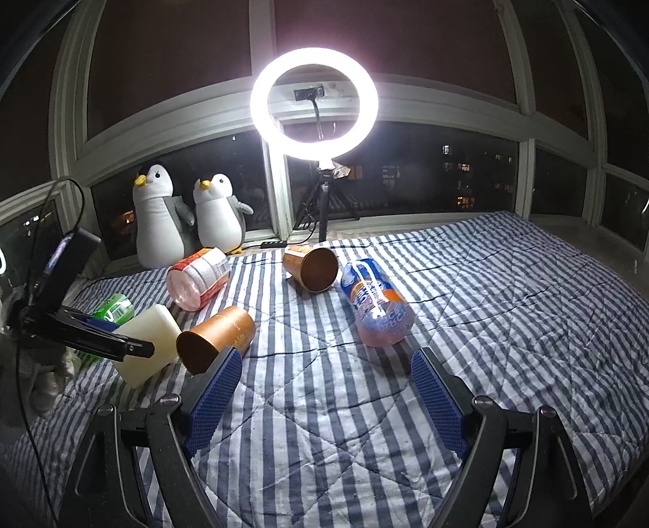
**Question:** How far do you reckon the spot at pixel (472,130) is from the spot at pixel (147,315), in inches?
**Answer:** roughly 37.9 inches

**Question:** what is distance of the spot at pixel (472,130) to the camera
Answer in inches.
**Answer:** That's 24.2 inches.

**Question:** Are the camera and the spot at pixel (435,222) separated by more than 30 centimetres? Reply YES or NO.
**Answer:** YES

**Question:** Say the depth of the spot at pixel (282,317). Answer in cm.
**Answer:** I'd estimate 35.6 centimetres.

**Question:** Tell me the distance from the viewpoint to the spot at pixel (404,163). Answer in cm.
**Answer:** I'd say 66.7 centimetres.

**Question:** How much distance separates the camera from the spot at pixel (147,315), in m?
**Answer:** I'd say 0.245 metres.

